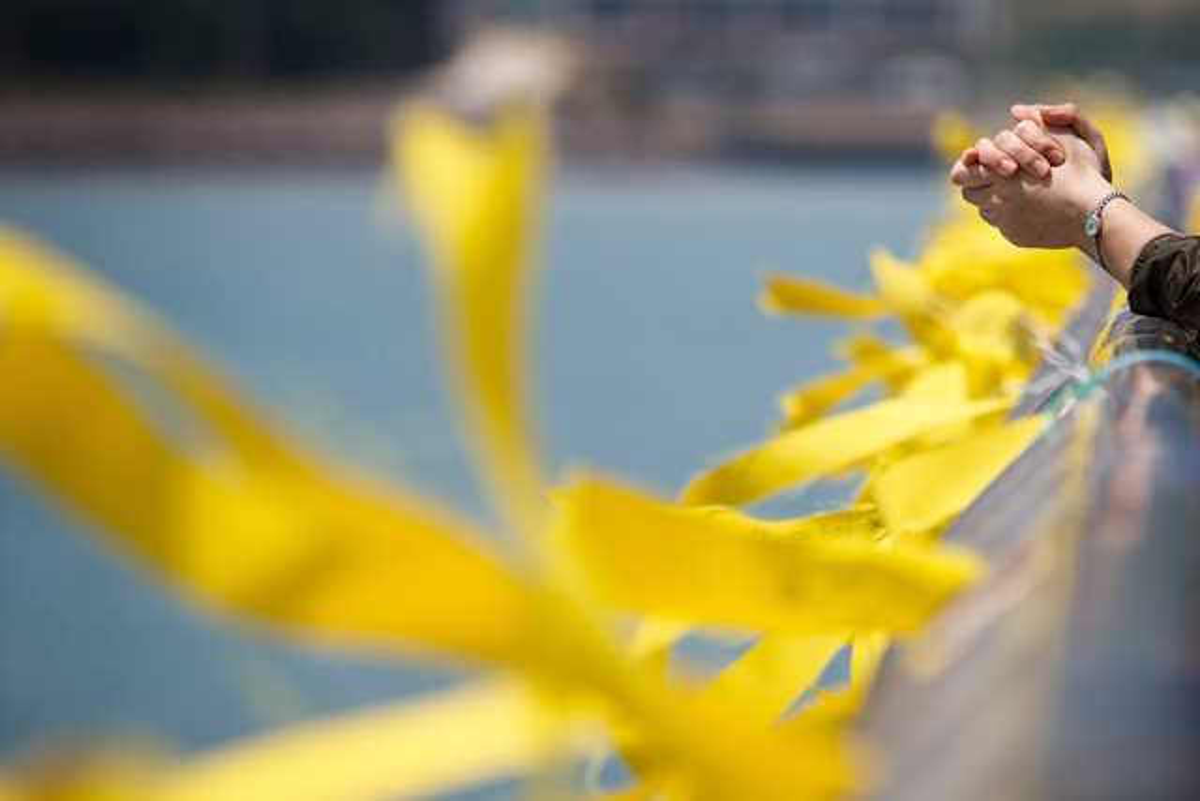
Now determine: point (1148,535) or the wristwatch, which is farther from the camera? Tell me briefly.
Looks like the wristwatch.
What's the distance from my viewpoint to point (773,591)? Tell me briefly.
Around 773 mm.
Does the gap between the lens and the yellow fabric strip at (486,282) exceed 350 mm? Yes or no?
yes
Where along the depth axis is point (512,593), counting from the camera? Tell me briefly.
It's about 687 mm away.
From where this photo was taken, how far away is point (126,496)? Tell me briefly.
About 651 mm from the camera.
